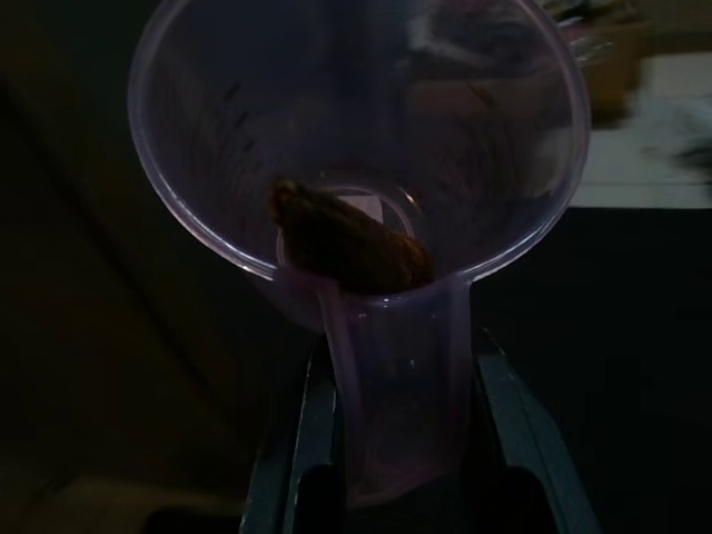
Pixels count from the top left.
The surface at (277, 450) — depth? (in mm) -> I'd estimate 68 millimeters.
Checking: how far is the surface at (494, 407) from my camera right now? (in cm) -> 7.0 centimeters or so.
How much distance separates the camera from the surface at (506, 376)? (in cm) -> Roughly 7.7 centimeters.
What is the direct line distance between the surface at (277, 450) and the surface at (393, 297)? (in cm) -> Around 3.0 centimeters, point to point.
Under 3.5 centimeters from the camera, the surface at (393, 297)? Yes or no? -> No
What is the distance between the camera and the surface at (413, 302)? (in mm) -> 74 millimeters from the camera.
